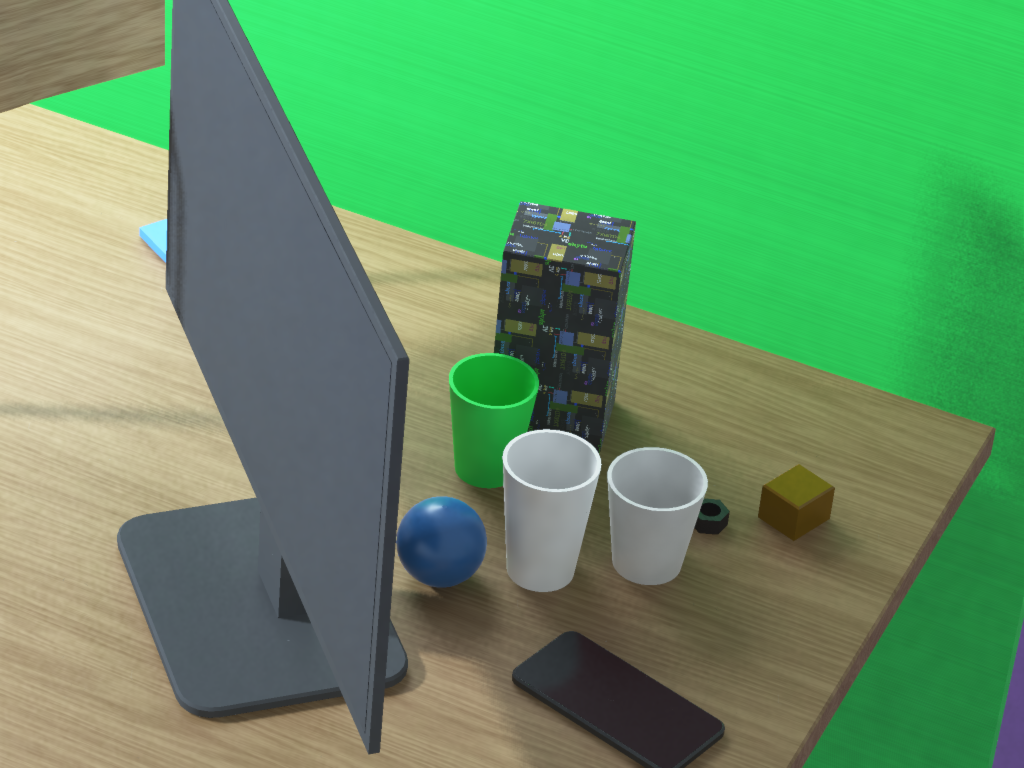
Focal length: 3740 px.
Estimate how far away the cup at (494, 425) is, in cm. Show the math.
True size ≈ 10.2 cm
Edges: (494, 353), (494, 487)
Size in the image = 487 − 353 = 134 px
Distance = focal length × true size / size in the image = 3740 × 10.2 / 134 = 284.7 cm
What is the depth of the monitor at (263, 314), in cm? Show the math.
True size ≈ 45.5 cm
Edges: (261, 709), (265, 74)
Size in the image = √((265 − 261)² + (709 − 74)²) = 635 px
Distance = focal length × true size / size in the image = 3740 × 45.5 / 635 = 268.0 cm
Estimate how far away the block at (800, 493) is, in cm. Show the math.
True size ≈ 5.0 cm
Edges: (778, 529), (814, 474)
Size in the image = √((814 − 778)² + (529 − 474)²) = 66 px
Distance = focal length × true size / size in the image = 3740 × 5.0 / 66 = 283.3 cm
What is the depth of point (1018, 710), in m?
3.859
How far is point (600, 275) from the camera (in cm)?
279.4
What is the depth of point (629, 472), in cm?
277.6
